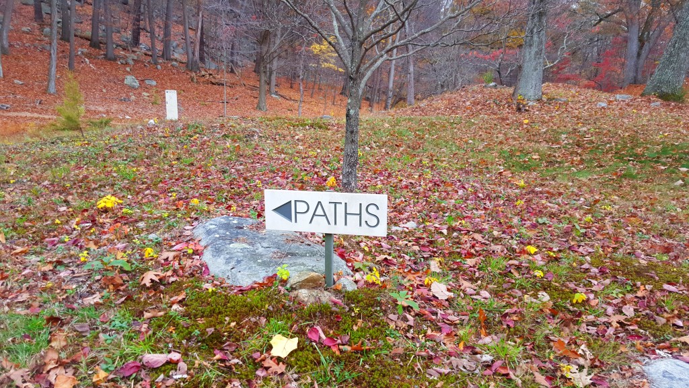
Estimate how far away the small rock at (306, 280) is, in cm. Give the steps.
Edge pixels: (287, 281), (324, 280)
Physical size ≈ 31.8 cm
Size in the image = √((324 − 287)² + (281 − 280)²) = 37 px
Focal length ≈ 350 px
Depth = focal length × physical size ÷ size in the image = 350 × 31.8 ÷ 37 = 300.8 cm
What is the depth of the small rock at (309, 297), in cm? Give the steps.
Edge pixels: (290, 295), (334, 297)
Physical size ≈ 36.6 cm
Size in the image = √((334 − 290)² + (297 − 295)²) = 44 px
Depth = focal length × physical size ÷ size in the image = 350 × 36.6 ÷ 44 = 291.1 cm
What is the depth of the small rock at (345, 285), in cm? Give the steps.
Edge pixels: (334, 285), (357, 286)
Physical size ≈ 20.3 cm
Size in the image = √((357 − 334)² + (286 − 285)²) = 23 px
Depth = focal length × physical size ÷ size in the image = 350 × 20.3 ÷ 23 = 308.9 cm
